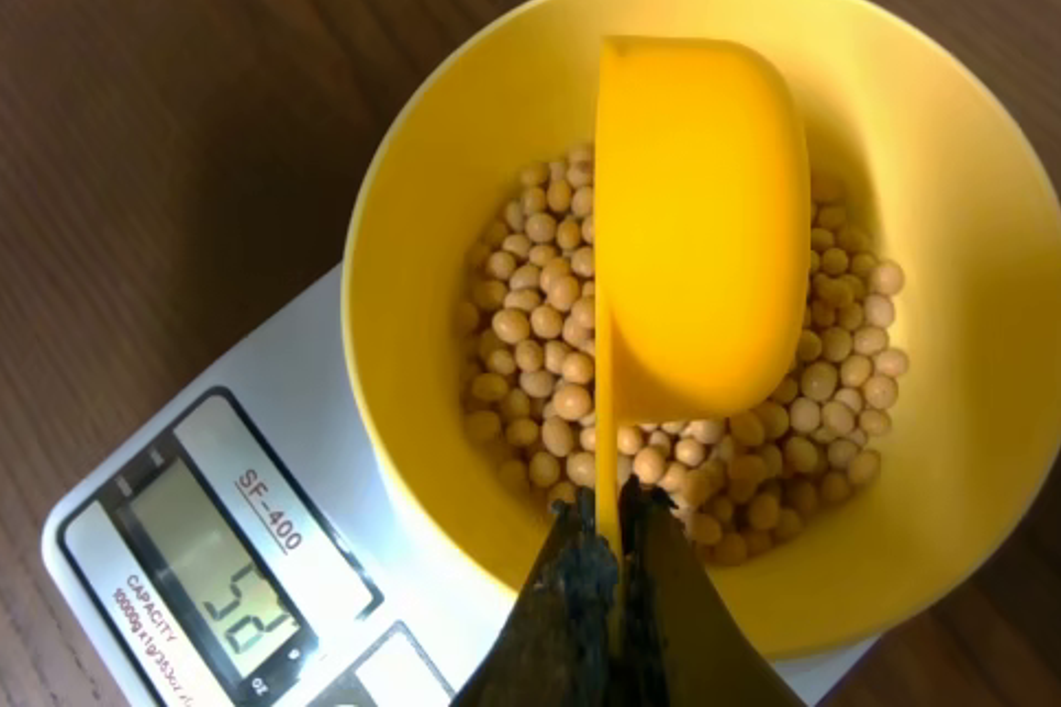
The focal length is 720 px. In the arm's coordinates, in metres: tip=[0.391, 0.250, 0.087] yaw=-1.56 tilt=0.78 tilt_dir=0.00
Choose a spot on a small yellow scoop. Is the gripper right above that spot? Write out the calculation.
Small yellow scoop: at (699, 135)
Where the gripper would land: (591, 569)
Gap right in the picture ≈ 0.014 m
Gap up in the picture ≈ 0.054 m
Picture right, in the arm's axes = (cos(yaw), sin(yaw)) = (cos(-1.56), sin(-1.56)) = (0.011, -1.000)
Picture up, in the arm's axes = (-sin(yaw), cos(yaw)) = (1.000, 0.011)
Move = gap right * picture right + gap up * picture up = 0.014 * (0.011, -1.000) + 0.054 * (1.000, 0.011) = (0.054, -0.013) m
Target = tip + move = (0.391, 0.250) + (0.054, -0.013) = (0.445, 0.237) m
Distance to move = sqrt(0.054^2 + (-0.013)^2) = 0.056 m
Lined up (within 0.02 m)? 0.056 >= 0.02, so no
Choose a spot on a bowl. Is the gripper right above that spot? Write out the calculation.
Bowl: at (914, 137)
Where the gripper would land: (591, 569)
Gap right in the picture ≈ 0.061 m
Gap up in the picture ≈ 0.077 m
Picture right, in the arm's axes = (cos(yaw), sin(yaw)) = (cos(-1.56), sin(-1.56)) = (0.011, -1.000)
Picture up, in the arm's axes = (-sin(yaw), cos(yaw)) = (1.000, 0.011)
Move = gap right * picture right + gap up * picture up = 0.061 * (0.011, -1.000) + 0.077 * (1.000, 0.011) = (0.078, -0.060) m
Target = tip + move = (0.391, 0.250) + (0.078, -0.060) = (0.469, 0.190) m
Distance to move = sqrt(0.078^2 + (-0.060)^2) = 0.098 m
Lined up (within 0.02 m)? 0.098 >= 0.02, so no
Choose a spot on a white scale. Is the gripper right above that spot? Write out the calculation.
White scale: at (260, 596)
Where the gripper would land: (591, 569)
Gap right in the picture ≈ -0.078 m
Gap up in the picture ≈ -0.006 m
Picture right, in the arm's axes = (cos(yaw), sin(yaw)) = (cos(-1.56), sin(-1.56)) = (0.011, -1.000)
Picture up, in the arm's axes = (-sin(yaw), cos(yaw)) = (1.000, 0.011)
Move = gap right * picture right + gap up * picture up = -0.078 * (0.011, -1.000) + (-0.006) * (1.000, 0.011) = (-0.007, 0.078) m
Target = tip + move = (0.391, 0.250) + (-0.007, 0.078) = (0.384, 0.328) m
Distance to move = sqrt((-0.007)^2 + 0.078^2) = 0.078 m
Lined up (within 0.02 m)? 0.078 >= 0.02, so no
